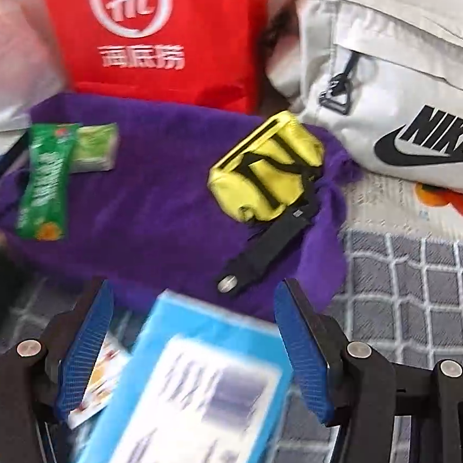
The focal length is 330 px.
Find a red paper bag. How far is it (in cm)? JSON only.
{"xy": [155, 4], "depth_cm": 27.4}
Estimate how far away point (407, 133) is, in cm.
26.4
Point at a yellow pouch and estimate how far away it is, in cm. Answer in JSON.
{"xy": [269, 166], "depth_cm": 27.4}
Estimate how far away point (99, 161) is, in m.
0.325
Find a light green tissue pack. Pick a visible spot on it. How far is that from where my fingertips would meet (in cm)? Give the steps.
Where the fingertips would meet: pixel (196, 290), depth ≈ 12.9 cm
Light green tissue pack: pixel (96, 147), depth ≈ 32.8 cm
Forward = object depth − fingertip depth = 32.8 − 12.9 = 19.9 cm
Right of the fingertips ≈ -10.1 cm
Down from the fingertips ≈ -8.9 cm
Distance = √(forward² + right² + down²) = √(19.9² + (-10.1)² + (-8.9)²) = 24.0 cm
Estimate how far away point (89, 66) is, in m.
0.356
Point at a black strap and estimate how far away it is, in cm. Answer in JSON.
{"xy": [263, 252], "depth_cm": 25.6}
